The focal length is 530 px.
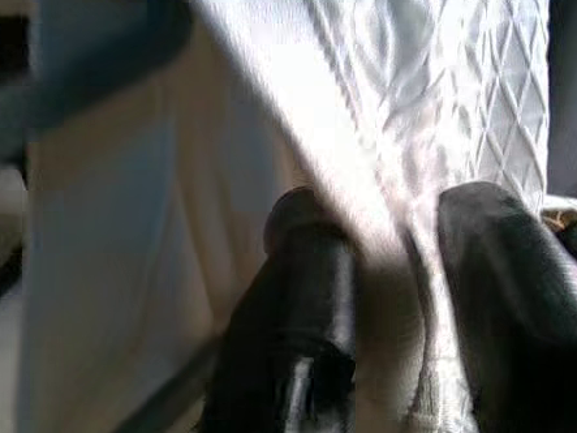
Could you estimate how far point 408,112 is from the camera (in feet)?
0.35

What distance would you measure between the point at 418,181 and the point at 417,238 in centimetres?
2.5

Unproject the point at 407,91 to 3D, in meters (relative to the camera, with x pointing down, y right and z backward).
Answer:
(-0.026, 0.025, -0.108)

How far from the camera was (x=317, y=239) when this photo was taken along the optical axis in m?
0.07

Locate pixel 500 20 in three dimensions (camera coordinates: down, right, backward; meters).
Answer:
(-0.056, 0.060, -0.145)

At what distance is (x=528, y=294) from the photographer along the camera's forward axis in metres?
0.06

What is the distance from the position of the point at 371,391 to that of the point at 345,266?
2.8cm

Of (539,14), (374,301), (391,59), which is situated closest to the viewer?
(374,301)

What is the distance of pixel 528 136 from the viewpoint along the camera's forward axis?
0.504 feet

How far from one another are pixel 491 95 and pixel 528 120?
0.058ft

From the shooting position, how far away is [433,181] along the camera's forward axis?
0.11 meters

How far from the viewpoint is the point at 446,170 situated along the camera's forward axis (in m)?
0.11

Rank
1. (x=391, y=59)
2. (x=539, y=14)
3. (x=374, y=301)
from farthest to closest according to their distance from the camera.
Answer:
1. (x=539, y=14)
2. (x=391, y=59)
3. (x=374, y=301)

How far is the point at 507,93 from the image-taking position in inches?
5.85

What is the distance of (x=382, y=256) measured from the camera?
7.6cm

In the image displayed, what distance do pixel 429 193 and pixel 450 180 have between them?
13mm

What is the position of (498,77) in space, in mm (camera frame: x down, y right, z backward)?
(-40, 60, -146)

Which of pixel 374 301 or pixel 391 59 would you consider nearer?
pixel 374 301

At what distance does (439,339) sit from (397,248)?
1.6cm

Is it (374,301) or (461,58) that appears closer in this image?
(374,301)

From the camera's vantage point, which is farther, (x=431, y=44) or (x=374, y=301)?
(x=431, y=44)

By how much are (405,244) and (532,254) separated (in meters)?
0.02

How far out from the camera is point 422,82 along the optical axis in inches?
4.35
